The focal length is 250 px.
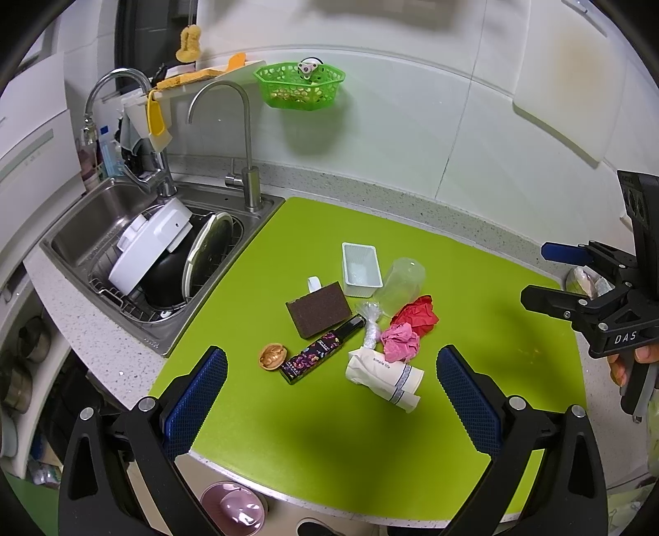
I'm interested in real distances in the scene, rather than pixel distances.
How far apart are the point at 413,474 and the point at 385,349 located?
161mm

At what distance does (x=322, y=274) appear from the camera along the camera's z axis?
0.40m

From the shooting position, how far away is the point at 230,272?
38.0 centimetres

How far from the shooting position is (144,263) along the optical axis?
0.34m

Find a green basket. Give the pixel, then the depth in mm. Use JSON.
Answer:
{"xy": [299, 85], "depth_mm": 300}

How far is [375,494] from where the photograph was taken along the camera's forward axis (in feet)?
0.64

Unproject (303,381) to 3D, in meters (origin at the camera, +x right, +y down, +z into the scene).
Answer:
(-0.034, 0.121, 0.281)

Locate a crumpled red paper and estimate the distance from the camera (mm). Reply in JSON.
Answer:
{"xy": [417, 314], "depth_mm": 319}

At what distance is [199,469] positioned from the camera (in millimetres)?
190

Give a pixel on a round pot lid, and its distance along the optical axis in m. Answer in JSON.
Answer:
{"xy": [205, 255], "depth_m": 0.387}

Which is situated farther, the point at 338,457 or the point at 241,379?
the point at 241,379

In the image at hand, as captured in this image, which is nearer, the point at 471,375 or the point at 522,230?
the point at 471,375

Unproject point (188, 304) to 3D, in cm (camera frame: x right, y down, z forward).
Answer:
(-21.5, 3.8, 33.3)

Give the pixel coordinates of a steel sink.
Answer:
(74, 231)

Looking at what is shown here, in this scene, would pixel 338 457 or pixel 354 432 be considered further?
pixel 354 432

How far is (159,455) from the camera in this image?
42mm

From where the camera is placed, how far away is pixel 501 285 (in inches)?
16.70

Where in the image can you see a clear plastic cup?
[401, 281]

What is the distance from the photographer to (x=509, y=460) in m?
0.04

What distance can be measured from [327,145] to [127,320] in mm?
493

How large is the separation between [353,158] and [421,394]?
1.460ft

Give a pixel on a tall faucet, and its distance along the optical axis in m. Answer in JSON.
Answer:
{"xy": [247, 136], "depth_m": 0.386}

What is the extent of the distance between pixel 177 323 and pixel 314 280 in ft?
0.68
